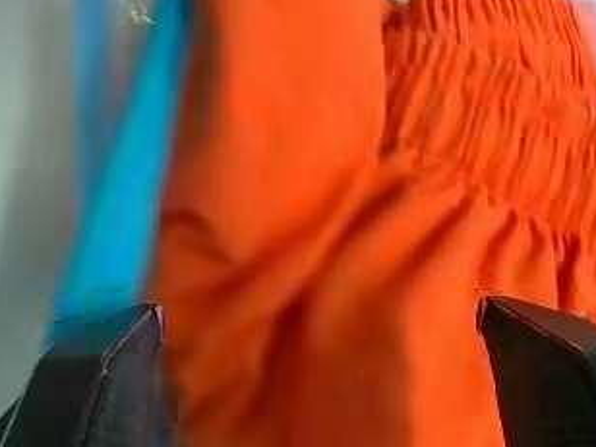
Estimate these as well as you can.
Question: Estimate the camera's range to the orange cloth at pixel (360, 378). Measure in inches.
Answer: The orange cloth at pixel (360, 378) sits about 4.2 in away.

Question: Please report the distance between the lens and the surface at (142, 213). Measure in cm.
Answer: It's 10.1 cm away.

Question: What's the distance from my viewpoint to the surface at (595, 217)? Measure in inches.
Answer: Close to 5.9 in.

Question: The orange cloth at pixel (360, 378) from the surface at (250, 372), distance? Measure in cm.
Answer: My estimate is 1.5 cm.

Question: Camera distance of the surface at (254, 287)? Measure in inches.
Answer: The camera is 4.2 in from the surface at (254, 287).

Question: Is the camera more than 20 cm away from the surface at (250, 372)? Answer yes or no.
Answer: no

